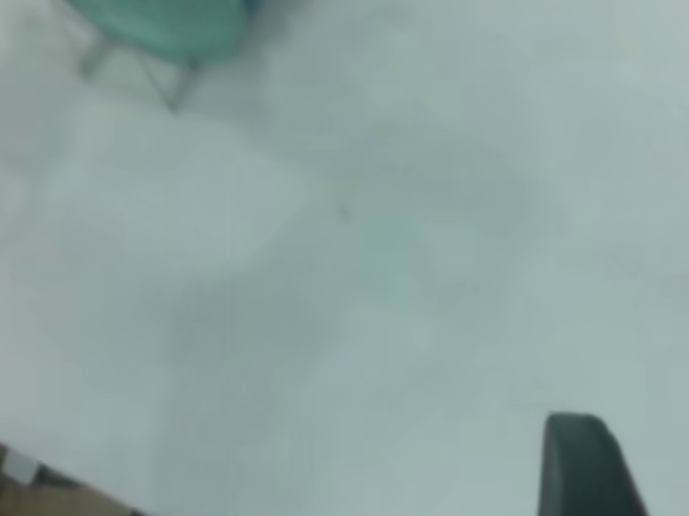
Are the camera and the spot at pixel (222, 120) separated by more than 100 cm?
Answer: no
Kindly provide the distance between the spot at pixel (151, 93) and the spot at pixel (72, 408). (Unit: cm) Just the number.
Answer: 25.5
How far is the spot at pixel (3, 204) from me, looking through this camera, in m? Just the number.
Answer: 0.676
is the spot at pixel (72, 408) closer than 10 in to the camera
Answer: no
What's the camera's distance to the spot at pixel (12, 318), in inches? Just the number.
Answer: 24.9
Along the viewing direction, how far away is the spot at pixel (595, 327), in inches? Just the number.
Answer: 22.5
